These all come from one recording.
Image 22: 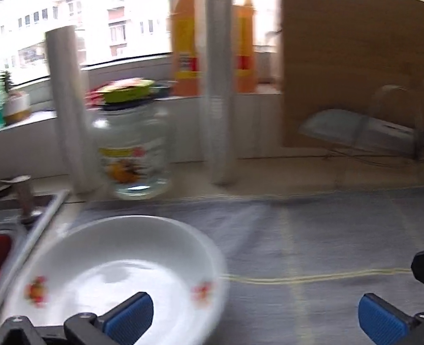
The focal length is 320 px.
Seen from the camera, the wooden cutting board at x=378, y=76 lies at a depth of 39 centimeters.
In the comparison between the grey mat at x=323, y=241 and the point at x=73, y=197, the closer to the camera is the grey mat at x=323, y=241.
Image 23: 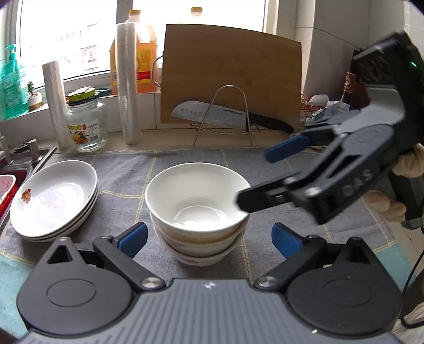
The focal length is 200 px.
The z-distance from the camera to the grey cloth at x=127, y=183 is 34 centimeters.
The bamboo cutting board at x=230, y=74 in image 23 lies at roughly 41 centimeters from the camera.
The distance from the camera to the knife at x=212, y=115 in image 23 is 43 centimeters.
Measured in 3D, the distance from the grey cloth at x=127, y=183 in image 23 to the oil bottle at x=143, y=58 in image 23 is 32 centimeters.
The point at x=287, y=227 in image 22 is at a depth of 33 centimeters.
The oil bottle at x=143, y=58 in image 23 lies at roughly 41 centimeters from the camera.
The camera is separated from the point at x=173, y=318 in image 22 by 22 centimeters.
